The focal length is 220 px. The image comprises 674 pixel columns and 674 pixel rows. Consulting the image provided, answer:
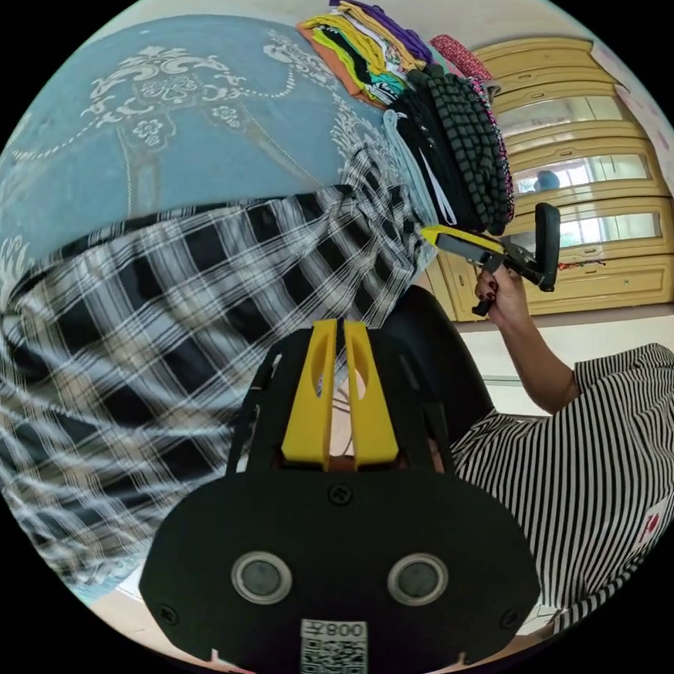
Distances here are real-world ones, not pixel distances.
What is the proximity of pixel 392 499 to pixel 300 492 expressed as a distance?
24 mm

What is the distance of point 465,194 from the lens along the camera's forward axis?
425 mm

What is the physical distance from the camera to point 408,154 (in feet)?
1.442

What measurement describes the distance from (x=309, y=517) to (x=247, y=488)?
1.9 centimetres

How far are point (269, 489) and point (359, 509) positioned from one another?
0.024 metres

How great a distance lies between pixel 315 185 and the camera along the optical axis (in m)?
0.290

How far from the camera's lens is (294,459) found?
62mm

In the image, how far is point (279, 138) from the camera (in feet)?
0.807

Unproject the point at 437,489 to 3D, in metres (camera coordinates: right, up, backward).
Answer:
(0.027, -0.042, -0.047)

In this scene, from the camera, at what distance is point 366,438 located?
67 millimetres

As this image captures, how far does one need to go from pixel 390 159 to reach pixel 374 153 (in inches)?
3.24

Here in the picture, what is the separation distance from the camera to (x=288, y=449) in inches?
2.51

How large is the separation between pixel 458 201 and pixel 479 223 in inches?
3.33

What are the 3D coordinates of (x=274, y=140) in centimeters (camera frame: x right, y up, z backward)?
(-9.8, 29.9, -24.0)

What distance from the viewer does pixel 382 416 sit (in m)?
0.073

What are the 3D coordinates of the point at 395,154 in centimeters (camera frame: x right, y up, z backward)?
(16.5, 51.4, -46.4)

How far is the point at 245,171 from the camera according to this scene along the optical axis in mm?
216
